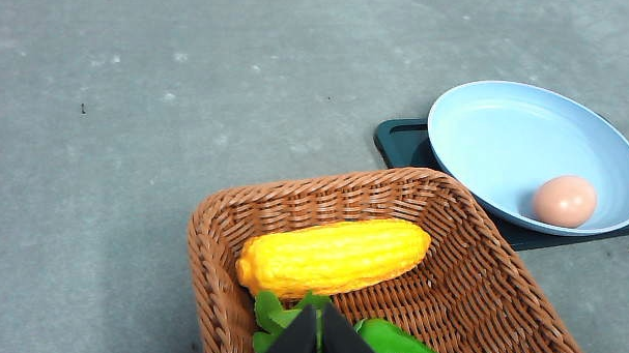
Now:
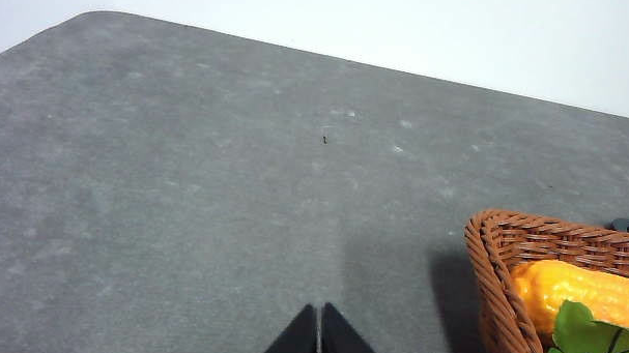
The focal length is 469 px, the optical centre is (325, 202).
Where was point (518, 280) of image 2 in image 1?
[242, 261]
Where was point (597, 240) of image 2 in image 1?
[322, 190]
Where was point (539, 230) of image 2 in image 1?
[267, 198]
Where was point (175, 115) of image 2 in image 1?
out of view
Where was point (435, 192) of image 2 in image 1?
[208, 143]
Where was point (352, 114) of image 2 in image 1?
[117, 60]
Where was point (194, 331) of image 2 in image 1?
out of view
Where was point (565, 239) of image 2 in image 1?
[294, 198]
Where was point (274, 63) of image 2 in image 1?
[16, 8]
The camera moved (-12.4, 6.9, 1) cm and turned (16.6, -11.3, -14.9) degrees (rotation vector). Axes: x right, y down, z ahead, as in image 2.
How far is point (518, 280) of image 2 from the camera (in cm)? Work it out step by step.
Same point in image 1: (242, 261)
Lens distortion: small
Corrected for the turn = (242, 261) rotated by (-16.6, 11.3, 14.9) degrees = (301, 391)
Parallax in x = 301 - 518 = -217 px
Pixels from centre = 301 - 325 = -24 px
Depth = (focal length · move right - pixels from centre · move ahead) / parallax = (469 · (-12.4) - (-24) · 1) / (-217) = (-5815.6 - (-24)) / (-217) = -5791.6 / (-217) = 26.7 cm
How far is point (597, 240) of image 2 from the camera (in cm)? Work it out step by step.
Same point in image 1: (322, 190)
Lens distortion: small
Corrected for the turn = (322, 190) rotated by (-16.6, 11.3, 14.9) degrees = (402, 341)
Parallax in x = 402 - 597 = -195 px
Pixels from centre = 402 - 325 = 77 px
Depth = (focal length · move right - pixels from centre · move ahead) / parallax = (469 · (-12.4) - 77 · 1) / (-195) = (-5815.6 - 77) / (-195) = -5892.6 / (-195) = 30.2 cm
